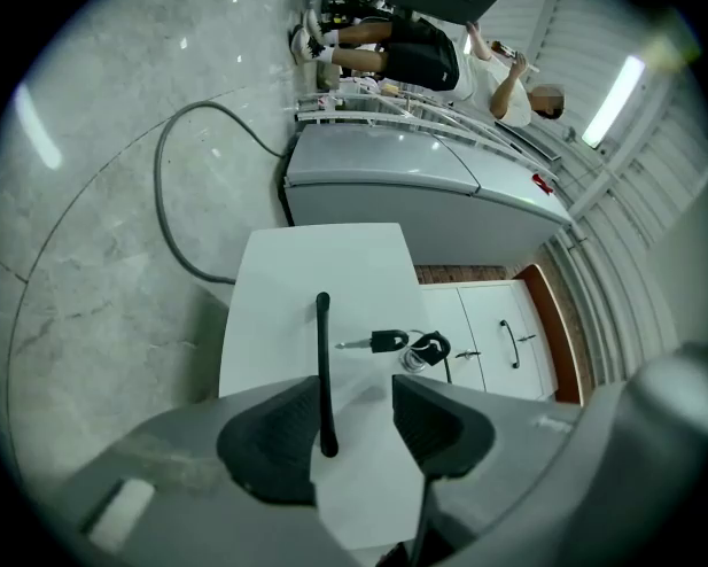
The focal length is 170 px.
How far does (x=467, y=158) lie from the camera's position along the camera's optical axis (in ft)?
1.87

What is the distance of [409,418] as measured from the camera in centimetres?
6.8

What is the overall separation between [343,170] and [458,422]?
53.0 centimetres

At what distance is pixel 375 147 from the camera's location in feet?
1.68

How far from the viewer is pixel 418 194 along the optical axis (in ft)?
1.69

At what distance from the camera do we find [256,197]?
34.5 centimetres

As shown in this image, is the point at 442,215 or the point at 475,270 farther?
the point at 475,270

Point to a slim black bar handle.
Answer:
[321,370]

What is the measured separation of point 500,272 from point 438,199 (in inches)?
37.23

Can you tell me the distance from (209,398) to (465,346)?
0.42 m

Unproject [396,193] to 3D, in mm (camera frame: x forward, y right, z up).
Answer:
(511, 135, 288)

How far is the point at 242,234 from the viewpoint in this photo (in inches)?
11.51

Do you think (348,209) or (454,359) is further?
(348,209)

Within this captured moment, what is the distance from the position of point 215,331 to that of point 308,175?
0.43 metres

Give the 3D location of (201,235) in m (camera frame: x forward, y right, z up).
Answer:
(0.181, -0.199, 0.064)

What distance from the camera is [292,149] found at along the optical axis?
551mm

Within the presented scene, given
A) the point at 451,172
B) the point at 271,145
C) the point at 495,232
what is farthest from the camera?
the point at 495,232

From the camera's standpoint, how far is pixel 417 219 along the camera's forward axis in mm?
618

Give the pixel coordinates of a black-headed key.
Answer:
[384, 342]
